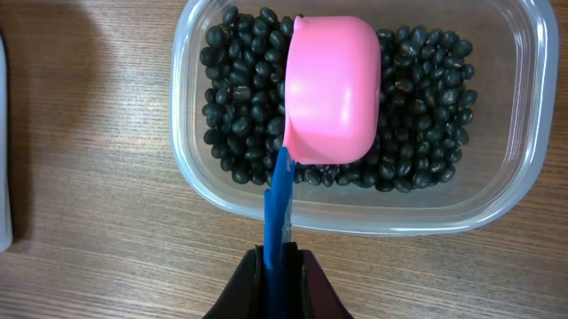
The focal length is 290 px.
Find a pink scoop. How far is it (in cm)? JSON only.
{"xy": [334, 53], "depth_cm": 12.4}
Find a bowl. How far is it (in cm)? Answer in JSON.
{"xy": [484, 173], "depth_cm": 18.5}
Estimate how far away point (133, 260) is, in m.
0.22
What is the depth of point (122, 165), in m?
0.22
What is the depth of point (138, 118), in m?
0.22
